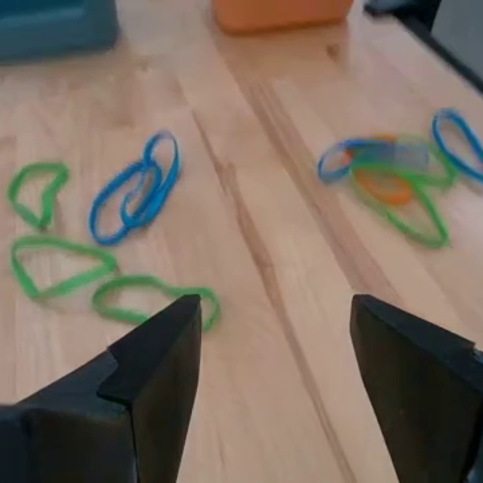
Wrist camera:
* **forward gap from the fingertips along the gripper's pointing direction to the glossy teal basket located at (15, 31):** 330 mm.
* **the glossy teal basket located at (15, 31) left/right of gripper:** Left.
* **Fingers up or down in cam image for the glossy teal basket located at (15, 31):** Up.
